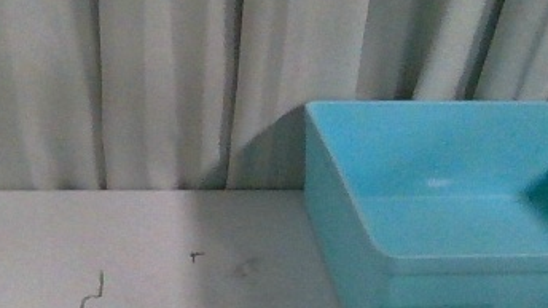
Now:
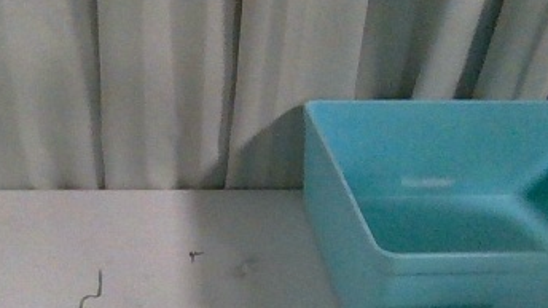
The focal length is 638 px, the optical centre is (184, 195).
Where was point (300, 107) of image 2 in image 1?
[301, 108]
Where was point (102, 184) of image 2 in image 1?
[104, 184]
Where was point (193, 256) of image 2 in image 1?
[194, 256]
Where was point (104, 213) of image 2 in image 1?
[105, 213]
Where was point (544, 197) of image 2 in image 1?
[545, 197]
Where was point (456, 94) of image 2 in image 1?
[457, 96]
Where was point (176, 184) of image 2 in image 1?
[176, 184]
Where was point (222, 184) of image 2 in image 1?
[223, 184]
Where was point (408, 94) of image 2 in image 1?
[409, 95]
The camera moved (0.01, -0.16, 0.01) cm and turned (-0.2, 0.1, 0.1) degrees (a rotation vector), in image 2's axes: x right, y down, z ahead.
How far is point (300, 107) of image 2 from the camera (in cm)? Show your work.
Same point in image 1: (301, 108)
Lens distortion: small
Without the rotation = (301, 108) rotated by (0.2, -0.1, -0.1) degrees = (300, 106)
Disparity in y = 106 - 107 = -1 px, too small to triangulate
Depth by eye: about 58.1 cm
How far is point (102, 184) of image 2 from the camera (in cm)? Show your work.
Same point in image 1: (104, 184)
Lens distortion: small
Without the rotation = (104, 184) rotated by (0.2, -0.1, -0.1) degrees = (103, 182)
Disparity in y = 182 - 184 = -2 px, too small to triangulate
Depth by eye: about 63.7 cm
